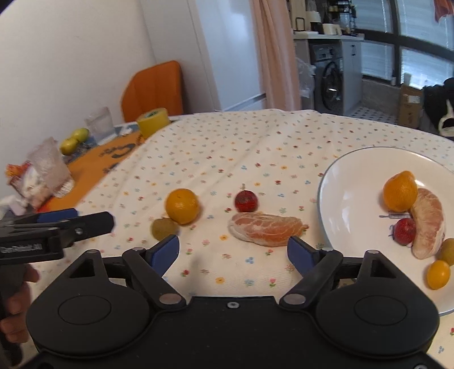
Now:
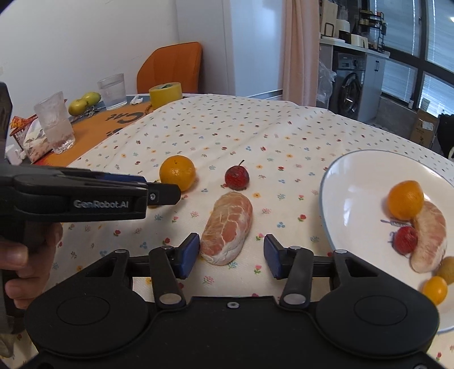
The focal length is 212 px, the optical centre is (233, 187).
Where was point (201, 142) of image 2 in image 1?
[197, 167]
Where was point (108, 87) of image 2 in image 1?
[95, 123]
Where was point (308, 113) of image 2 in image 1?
[295, 118]
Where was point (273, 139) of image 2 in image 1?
[265, 153]
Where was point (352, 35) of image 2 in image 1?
[324, 25]
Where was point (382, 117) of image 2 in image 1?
[368, 99]
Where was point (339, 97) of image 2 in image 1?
[322, 88]
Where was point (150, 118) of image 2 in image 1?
[143, 149]
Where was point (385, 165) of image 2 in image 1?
[376, 161]
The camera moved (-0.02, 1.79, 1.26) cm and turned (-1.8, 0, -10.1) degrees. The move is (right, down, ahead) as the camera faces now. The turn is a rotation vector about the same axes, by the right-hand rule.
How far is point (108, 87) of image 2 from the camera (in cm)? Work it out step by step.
Match in image 1: (95, 123)
Lens distortion: too large to triangulate
Depth by eye ~ 49.2 cm
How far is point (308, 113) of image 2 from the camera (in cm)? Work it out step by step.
Match in image 1: (295, 118)
Lens distortion: too large to triangulate
Depth by eye ~ 36.8 cm
